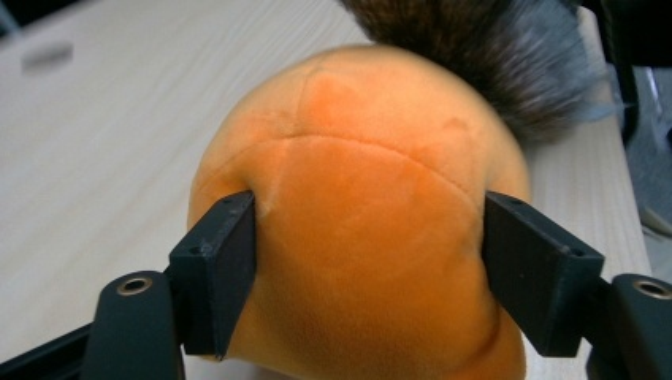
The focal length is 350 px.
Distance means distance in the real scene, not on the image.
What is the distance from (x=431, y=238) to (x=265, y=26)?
1.184 ft

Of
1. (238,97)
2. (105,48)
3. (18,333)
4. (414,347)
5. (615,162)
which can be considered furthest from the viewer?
(105,48)

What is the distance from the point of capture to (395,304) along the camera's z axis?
0.264 ft

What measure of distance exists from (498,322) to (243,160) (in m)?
0.078

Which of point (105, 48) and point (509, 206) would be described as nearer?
point (509, 206)

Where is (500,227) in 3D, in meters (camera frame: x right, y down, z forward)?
(0.040, 0.009, 0.083)

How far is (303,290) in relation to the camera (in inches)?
3.35

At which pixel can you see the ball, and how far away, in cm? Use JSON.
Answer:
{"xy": [357, 220], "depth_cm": 8.1}

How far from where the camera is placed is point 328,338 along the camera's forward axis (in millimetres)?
85

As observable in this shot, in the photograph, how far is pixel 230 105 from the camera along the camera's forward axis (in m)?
0.280

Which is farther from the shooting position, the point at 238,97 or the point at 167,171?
the point at 238,97

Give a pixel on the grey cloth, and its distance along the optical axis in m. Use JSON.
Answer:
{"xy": [490, 48], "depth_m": 0.126}

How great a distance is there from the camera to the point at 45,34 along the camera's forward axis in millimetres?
397

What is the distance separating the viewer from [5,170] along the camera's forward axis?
0.803ft

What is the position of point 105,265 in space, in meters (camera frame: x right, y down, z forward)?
(-0.128, 0.041, 0.189)

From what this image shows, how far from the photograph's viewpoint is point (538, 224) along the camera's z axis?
7.4 centimetres

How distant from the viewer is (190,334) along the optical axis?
0.212 feet

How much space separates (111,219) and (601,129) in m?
0.329

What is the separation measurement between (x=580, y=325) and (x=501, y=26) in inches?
3.94
